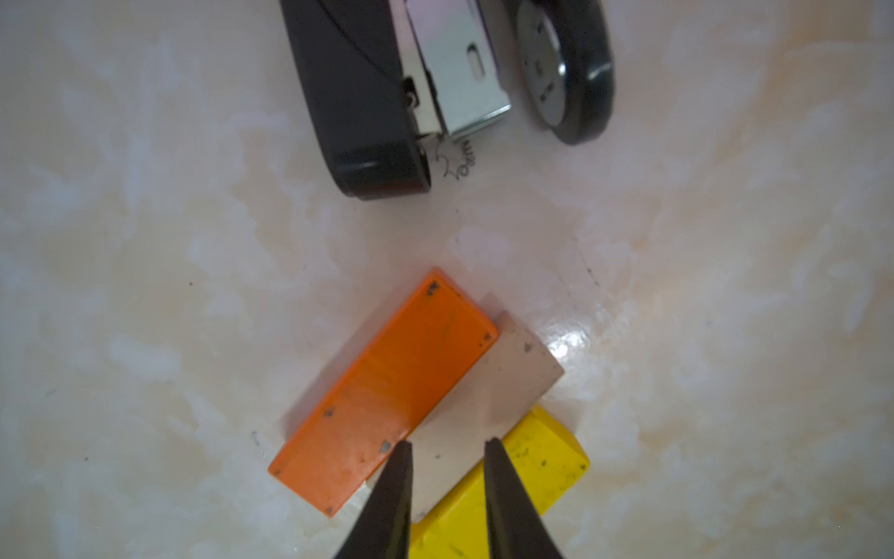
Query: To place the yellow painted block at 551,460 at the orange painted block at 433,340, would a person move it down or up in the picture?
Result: up
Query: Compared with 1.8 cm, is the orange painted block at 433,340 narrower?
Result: Nope
